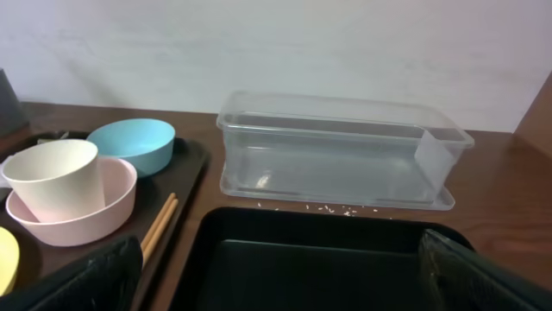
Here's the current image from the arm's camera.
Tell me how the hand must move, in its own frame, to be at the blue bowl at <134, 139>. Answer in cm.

22.6 centimetres left; 9.4 centimetres down; 34.5 centimetres forward

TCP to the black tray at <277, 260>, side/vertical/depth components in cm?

0.3 centimetres right; 15.1 centimetres down; 14.8 centimetres forward

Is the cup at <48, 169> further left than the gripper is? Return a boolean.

true

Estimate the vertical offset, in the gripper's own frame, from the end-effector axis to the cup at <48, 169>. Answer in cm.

6.4 centimetres down

